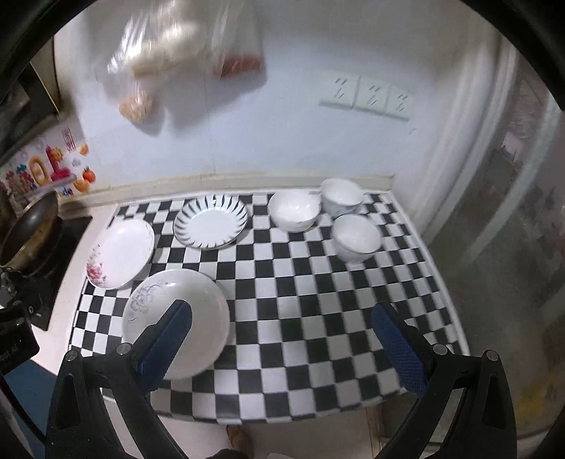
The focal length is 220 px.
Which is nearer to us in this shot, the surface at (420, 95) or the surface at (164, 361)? The surface at (164, 361).
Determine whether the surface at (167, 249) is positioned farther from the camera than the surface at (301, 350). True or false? True.
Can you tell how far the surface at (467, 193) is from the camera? 454 millimetres.
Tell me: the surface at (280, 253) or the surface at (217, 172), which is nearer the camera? The surface at (280, 253).
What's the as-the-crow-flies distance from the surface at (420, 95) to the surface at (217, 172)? 711 millimetres.
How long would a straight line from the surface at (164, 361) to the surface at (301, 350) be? 342 millimetres.
